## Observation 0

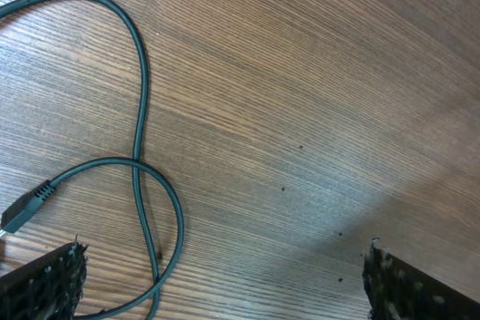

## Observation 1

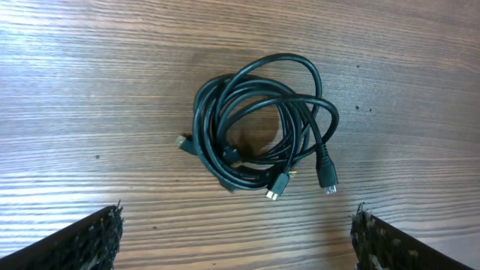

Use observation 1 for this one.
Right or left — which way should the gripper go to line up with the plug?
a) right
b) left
a
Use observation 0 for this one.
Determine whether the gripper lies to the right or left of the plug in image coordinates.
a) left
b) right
b
